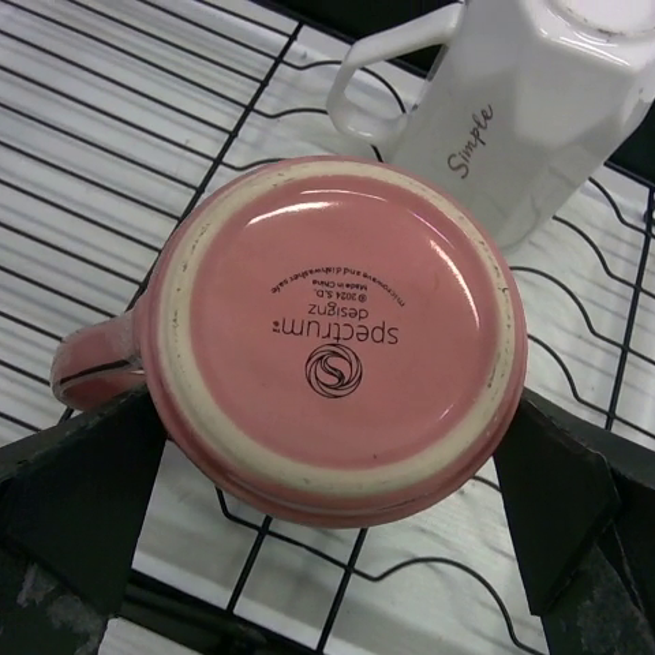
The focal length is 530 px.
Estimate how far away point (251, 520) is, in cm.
21.3
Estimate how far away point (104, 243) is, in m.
0.246
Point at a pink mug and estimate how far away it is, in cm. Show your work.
Location: (324, 335)
Edges: (164, 248), (503, 434)
Size in the image = sqrt((503 - 164)^2 + (434 - 248)^2) = 387 px
Real size: about 7.9 cm
Distance from the camera = focal length * real size / size in the image = 530 * 7.9 / 387 = 10.8 cm
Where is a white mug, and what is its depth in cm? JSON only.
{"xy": [539, 85], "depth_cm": 16.5}
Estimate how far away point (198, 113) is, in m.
0.269
